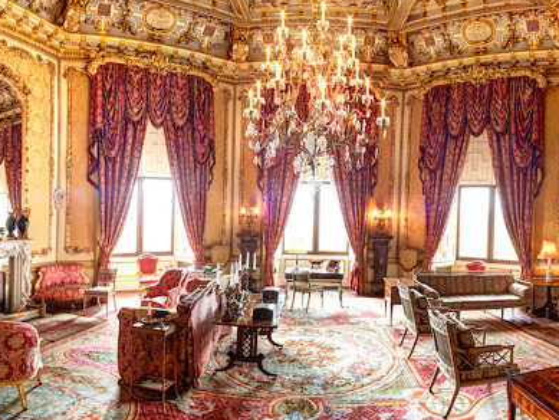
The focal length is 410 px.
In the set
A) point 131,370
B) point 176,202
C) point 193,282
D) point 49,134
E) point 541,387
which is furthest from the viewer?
point 176,202

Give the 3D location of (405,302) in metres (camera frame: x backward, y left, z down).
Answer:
(-5.39, -1.76, 1.28)

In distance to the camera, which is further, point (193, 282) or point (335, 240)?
point (335, 240)

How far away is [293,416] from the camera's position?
363 cm

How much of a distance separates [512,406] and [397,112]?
25.8ft

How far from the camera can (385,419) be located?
351 cm

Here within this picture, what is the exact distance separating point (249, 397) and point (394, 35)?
798 cm

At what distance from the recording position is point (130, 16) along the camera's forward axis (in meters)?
8.48

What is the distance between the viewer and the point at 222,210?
960 centimetres

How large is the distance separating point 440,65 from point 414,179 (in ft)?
8.29

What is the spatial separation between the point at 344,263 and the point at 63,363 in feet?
21.1

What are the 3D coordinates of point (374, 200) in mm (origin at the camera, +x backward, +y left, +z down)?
(-9347, -2274, -209)

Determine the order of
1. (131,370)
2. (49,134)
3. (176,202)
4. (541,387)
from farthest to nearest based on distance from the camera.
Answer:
1. (176,202)
2. (49,134)
3. (131,370)
4. (541,387)

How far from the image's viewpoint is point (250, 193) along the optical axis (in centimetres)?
960

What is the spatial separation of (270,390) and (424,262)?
5.88 m

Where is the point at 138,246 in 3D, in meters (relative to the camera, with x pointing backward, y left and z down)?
(-10.09, 3.27, 0.89)

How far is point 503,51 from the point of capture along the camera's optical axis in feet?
26.2

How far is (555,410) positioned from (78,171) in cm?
875

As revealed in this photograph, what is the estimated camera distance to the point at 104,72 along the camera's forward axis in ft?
28.0

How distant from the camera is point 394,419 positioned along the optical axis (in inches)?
138

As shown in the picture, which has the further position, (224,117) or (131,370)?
(224,117)

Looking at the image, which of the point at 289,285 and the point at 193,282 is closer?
the point at 193,282

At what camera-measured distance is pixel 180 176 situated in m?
9.13
